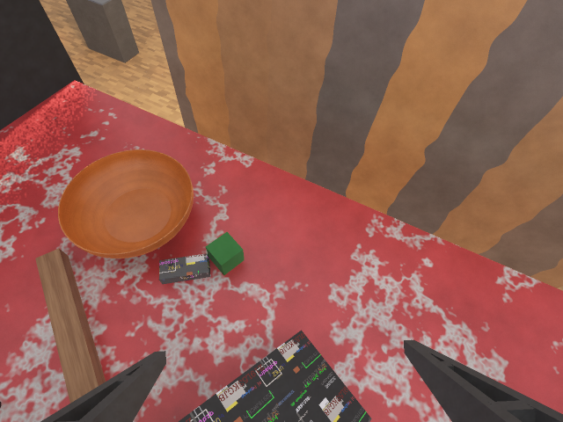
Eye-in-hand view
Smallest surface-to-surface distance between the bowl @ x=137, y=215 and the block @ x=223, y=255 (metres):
0.035 m
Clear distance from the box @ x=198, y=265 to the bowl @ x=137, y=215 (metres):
0.013 m
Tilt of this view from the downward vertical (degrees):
33°
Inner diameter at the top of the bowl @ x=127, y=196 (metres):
0.140 m
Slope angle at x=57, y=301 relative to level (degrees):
0°
